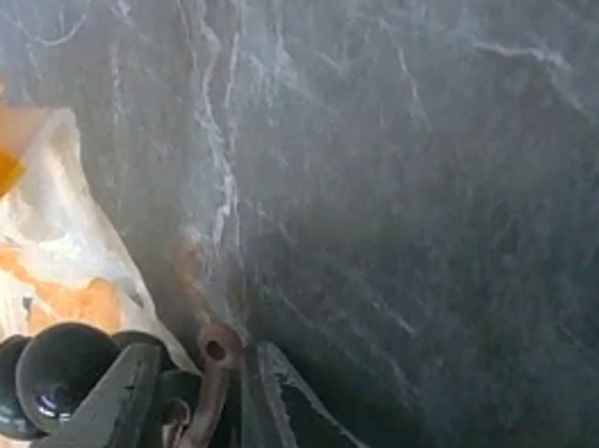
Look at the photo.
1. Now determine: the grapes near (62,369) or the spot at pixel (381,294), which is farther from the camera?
the grapes near (62,369)
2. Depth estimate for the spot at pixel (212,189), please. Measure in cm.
approximately 14 cm
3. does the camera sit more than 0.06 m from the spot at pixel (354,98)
yes
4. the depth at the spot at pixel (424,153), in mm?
approximately 99 mm
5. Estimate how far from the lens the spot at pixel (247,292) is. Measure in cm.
approximately 15 cm
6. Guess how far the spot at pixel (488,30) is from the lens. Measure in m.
approximately 0.09 m
